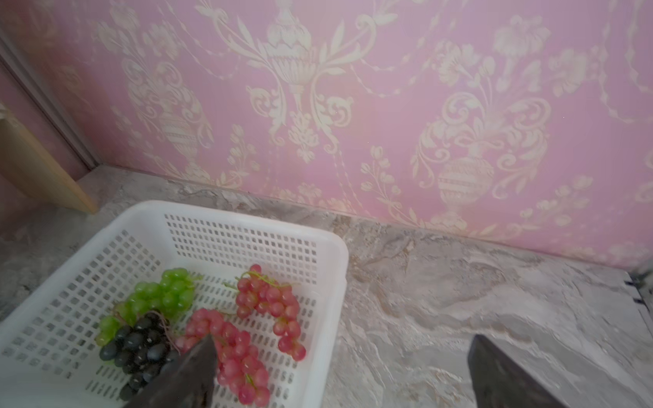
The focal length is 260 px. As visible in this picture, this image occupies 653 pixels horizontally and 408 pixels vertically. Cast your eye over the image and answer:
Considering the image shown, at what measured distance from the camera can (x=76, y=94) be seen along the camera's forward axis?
0.576 m

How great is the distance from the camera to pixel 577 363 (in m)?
0.324

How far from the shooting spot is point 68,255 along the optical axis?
495 mm

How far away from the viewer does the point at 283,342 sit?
0.334 meters

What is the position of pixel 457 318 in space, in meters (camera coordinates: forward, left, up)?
(0.372, -0.193, -0.156)

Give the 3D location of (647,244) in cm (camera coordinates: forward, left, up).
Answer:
(38.5, -50.6, -6.0)

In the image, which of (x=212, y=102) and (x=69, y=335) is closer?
(x=69, y=335)

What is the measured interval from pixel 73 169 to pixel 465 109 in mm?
864

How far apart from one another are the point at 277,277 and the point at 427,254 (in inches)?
10.15

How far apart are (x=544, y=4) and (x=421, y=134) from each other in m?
0.180

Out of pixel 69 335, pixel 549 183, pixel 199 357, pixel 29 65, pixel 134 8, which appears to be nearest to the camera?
pixel 199 357

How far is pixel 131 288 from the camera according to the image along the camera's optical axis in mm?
406

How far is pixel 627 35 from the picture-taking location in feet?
0.814

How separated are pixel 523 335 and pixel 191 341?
44.4 centimetres

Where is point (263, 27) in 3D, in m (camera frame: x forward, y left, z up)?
(0.360, 0.086, 0.226)

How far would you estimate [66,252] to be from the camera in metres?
0.499

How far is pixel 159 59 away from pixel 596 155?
66.9 cm

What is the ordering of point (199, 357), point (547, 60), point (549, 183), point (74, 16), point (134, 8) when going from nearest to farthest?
point (199, 357) < point (547, 60) < point (549, 183) < point (134, 8) < point (74, 16)

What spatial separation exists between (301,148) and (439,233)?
0.305 m

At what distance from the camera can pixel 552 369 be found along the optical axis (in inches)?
12.68

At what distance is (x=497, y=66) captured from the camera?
0.986ft

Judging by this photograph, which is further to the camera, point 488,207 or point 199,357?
point 488,207

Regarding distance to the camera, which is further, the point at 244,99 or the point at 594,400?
the point at 244,99
